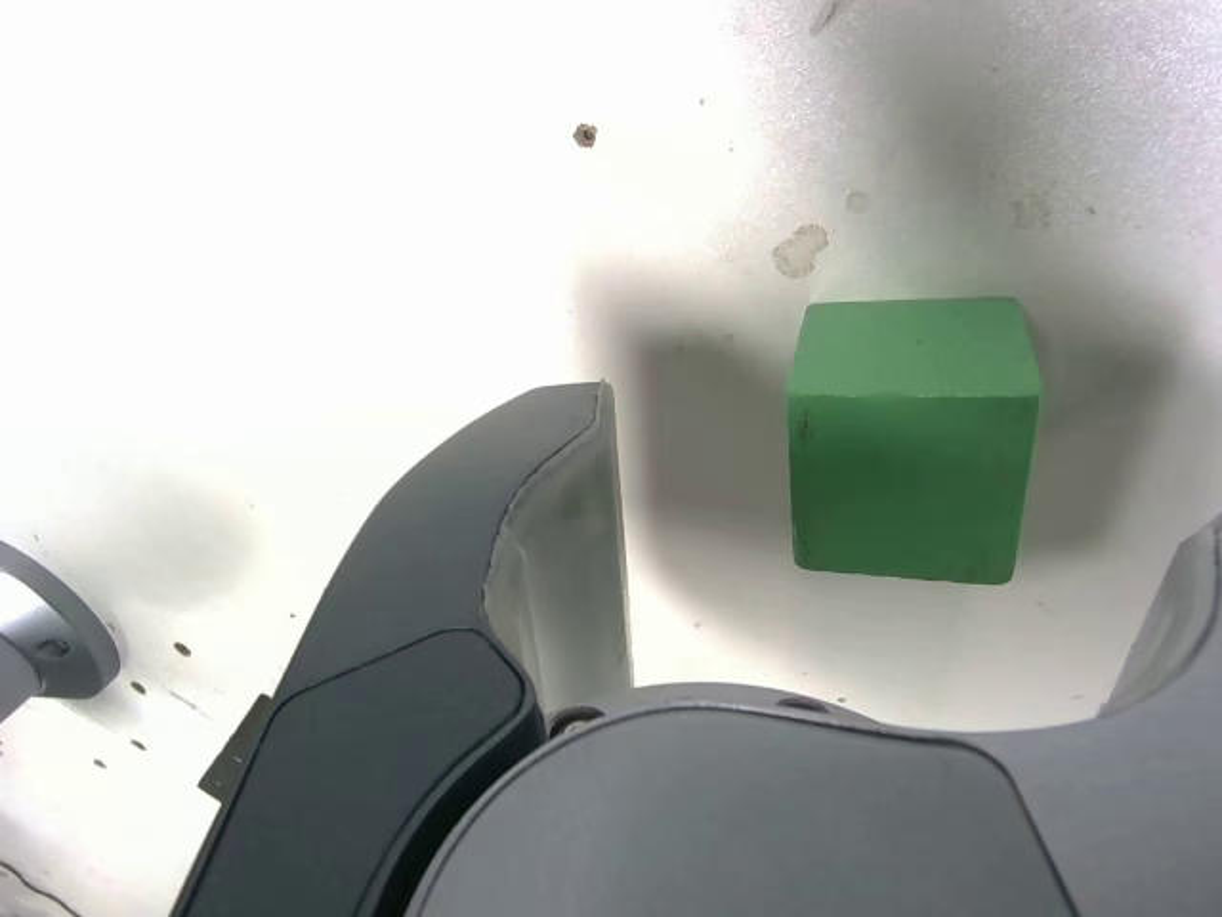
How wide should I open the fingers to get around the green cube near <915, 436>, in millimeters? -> Something like 39 millimeters.
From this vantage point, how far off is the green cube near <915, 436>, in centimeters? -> Around 13 centimeters.
